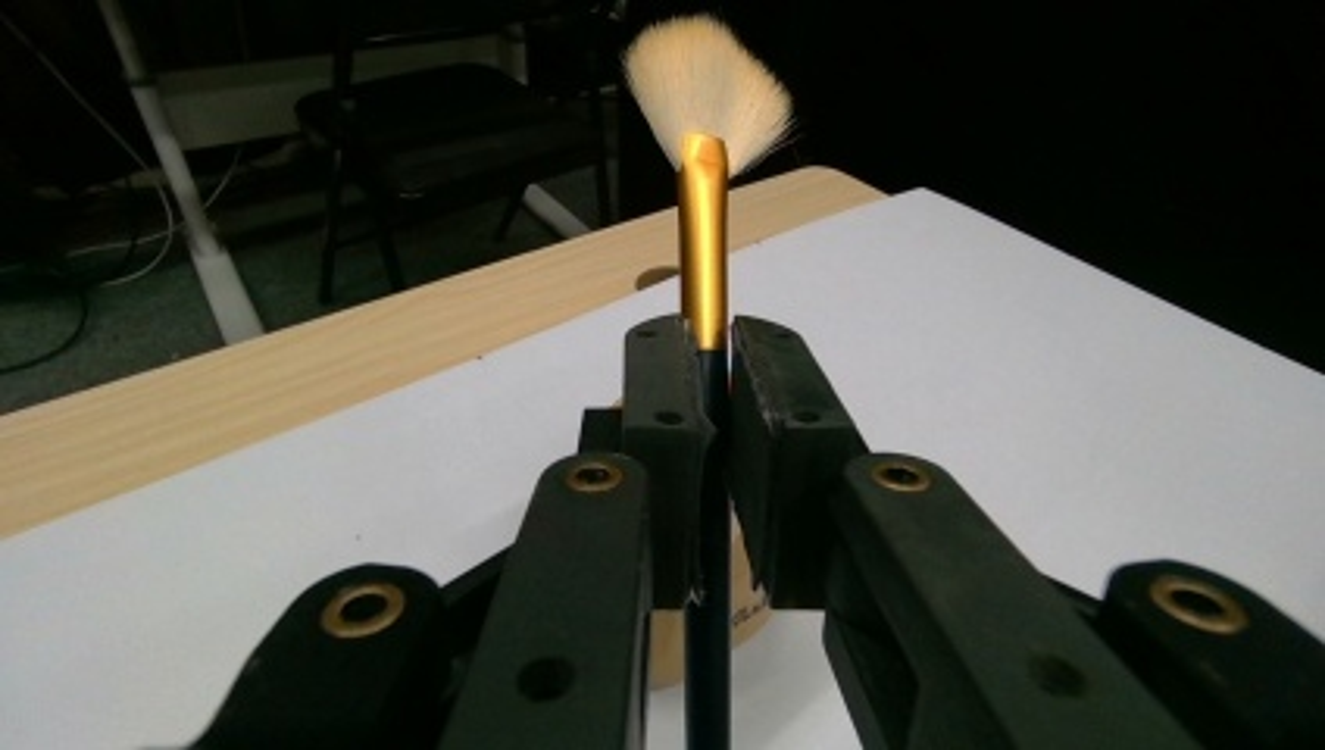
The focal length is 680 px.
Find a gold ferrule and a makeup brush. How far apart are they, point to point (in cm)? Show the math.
Gold ferrule: pixel (701, 179), depth ≈ 9.9 cm
Makeup brush: pixel (714, 101), depth ≈ 10.3 cm
Difference across the image ≈ 1.3 cm
Depth difference = 10.3 - 9.9 = 0.4 cm
Straight-line distance = √(difference across the image² + depth difference²) = √(1.3² + 0.4²) = 1.4 cm
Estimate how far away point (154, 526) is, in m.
0.256
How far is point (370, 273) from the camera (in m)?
1.497
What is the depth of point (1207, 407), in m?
0.368
